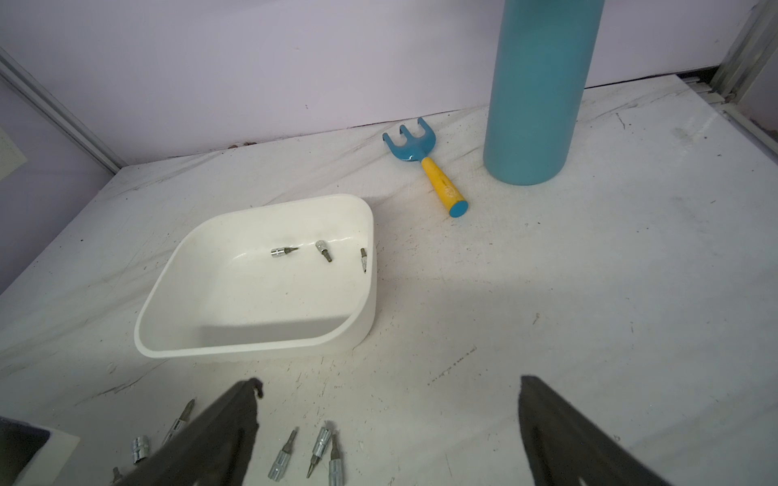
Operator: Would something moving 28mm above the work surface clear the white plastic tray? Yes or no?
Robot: No
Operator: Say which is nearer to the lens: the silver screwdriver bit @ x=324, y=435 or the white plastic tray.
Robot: The silver screwdriver bit
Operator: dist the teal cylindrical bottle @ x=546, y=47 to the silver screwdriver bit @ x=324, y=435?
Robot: 367mm
